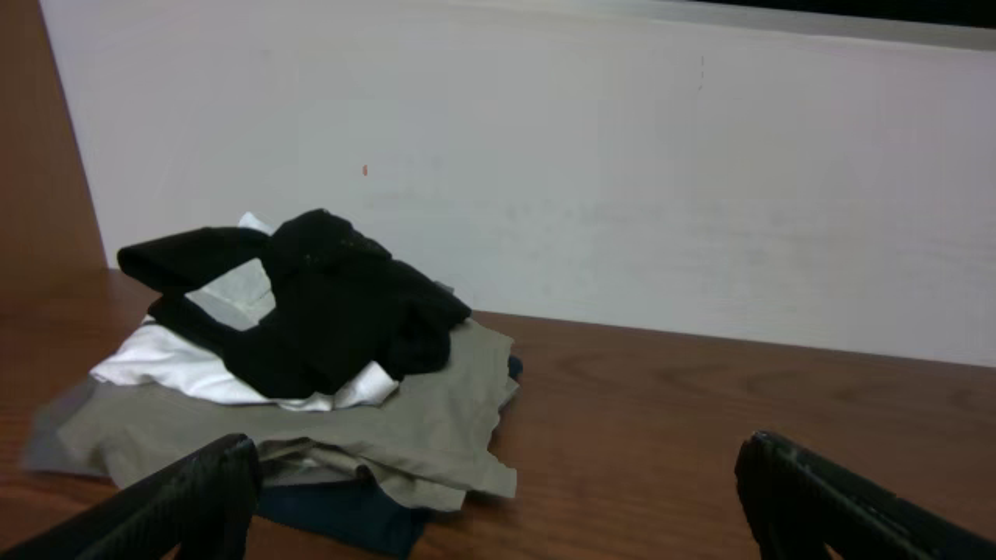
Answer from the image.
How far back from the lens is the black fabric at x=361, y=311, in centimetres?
About 36.5 centimetres

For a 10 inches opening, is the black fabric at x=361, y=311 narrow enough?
Yes

